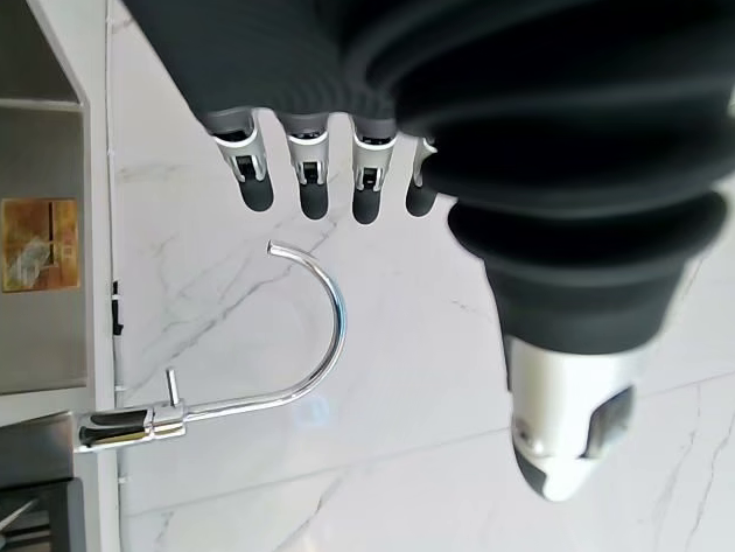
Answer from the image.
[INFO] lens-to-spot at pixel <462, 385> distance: 67.0 centimetres
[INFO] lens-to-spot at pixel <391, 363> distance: 63.7 centimetres
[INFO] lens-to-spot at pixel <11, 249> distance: 41.6 centimetres
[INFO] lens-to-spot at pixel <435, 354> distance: 66.8 centimetres
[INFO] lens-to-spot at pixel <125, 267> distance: 54.7 centimetres
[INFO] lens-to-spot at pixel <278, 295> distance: 61.1 centimetres
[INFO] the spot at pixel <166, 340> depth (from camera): 54.0 centimetres
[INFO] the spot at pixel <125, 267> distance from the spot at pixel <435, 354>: 52.7 centimetres
